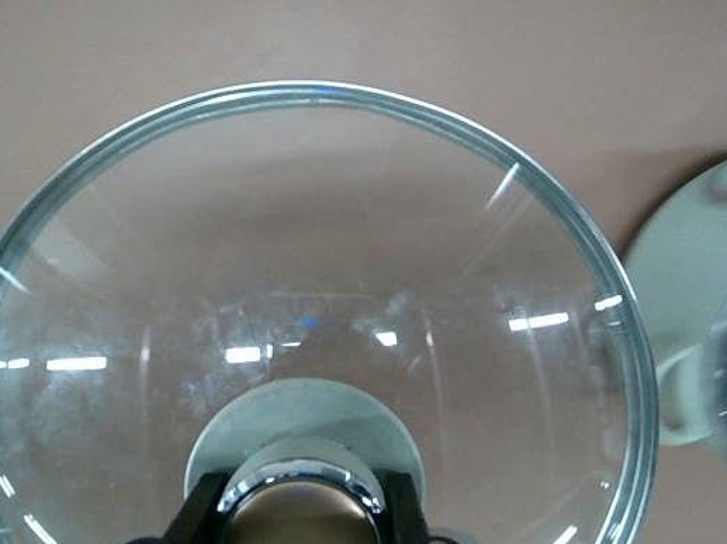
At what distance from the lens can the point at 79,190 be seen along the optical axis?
18.2 centimetres

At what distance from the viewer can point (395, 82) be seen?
0.408 metres

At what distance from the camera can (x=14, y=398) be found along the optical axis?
197mm

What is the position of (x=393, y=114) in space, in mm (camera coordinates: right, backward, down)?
(10, -190, -54)

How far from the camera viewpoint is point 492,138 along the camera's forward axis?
183 mm

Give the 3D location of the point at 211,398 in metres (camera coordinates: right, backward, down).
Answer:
(-0.075, -0.263, 0.062)

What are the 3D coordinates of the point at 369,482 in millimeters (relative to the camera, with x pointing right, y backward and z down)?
(1, -134, 53)

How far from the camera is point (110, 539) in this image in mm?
219

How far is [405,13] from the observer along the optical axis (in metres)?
0.397

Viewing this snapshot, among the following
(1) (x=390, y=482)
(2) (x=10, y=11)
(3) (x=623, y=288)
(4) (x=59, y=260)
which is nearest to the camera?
(1) (x=390, y=482)

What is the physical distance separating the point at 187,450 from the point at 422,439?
0.710ft

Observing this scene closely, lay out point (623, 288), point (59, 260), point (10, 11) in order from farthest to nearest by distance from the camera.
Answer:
point (10, 11)
point (59, 260)
point (623, 288)

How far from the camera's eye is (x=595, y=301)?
0.201 m

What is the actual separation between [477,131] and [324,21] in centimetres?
25.6

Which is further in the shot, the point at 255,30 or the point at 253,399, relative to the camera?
the point at 255,30

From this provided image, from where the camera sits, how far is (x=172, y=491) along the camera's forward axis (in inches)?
9.49

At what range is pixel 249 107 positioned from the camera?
7.26 inches

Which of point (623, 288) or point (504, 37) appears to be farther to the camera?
point (504, 37)

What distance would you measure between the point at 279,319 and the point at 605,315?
0.173m

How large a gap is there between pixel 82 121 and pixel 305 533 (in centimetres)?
36.9

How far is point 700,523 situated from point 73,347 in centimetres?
60.0

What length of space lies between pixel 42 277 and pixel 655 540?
1.962 feet

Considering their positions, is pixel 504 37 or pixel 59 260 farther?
pixel 504 37
